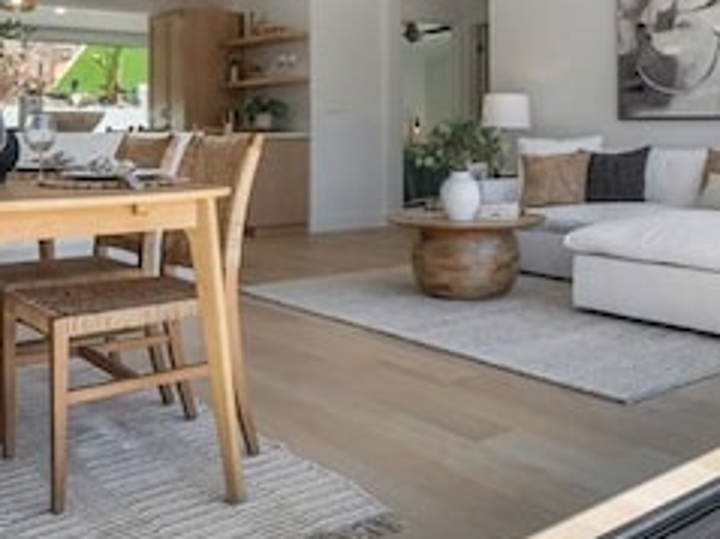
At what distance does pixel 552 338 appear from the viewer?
148 inches

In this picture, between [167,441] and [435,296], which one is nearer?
[167,441]

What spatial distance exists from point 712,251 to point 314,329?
1.82 metres

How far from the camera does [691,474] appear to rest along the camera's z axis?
232 cm

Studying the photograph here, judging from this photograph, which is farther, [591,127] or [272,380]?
[591,127]

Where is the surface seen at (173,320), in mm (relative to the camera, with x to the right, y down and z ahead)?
(-531, 135, 2647)

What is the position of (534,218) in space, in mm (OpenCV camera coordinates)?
(980, -294, 4724)

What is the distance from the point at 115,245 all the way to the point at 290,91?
186 inches

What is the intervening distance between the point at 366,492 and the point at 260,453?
41cm

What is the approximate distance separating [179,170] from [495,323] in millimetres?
1707

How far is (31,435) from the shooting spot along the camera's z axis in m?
2.84

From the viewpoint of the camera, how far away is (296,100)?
8117 millimetres

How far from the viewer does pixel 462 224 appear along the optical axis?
450 cm

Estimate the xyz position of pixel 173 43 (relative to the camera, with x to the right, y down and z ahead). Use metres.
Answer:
(-1.89, -2.35, 8.96)

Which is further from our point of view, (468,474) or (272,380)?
(272,380)

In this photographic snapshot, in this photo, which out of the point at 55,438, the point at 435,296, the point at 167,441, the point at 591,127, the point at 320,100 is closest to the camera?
the point at 55,438

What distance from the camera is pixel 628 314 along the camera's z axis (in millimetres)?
4057

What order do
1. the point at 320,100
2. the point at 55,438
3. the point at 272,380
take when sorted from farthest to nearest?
the point at 320,100 > the point at 272,380 > the point at 55,438

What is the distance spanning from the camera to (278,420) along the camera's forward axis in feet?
9.57

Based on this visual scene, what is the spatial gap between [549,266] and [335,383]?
8.08 feet

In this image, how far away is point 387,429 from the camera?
2790 mm

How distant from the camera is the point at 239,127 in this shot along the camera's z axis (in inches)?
334

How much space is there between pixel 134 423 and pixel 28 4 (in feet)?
11.2
